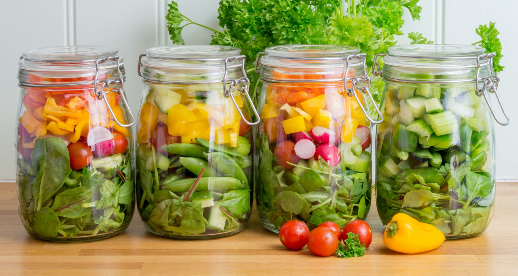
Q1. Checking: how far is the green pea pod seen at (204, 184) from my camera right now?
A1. 740 mm

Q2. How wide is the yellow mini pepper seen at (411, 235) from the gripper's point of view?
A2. 31 mm

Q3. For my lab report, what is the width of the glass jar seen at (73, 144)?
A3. 102 mm

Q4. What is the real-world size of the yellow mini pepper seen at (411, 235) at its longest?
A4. 53 mm

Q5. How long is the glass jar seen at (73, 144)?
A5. 174 mm

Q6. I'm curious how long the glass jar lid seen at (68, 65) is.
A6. 93 mm

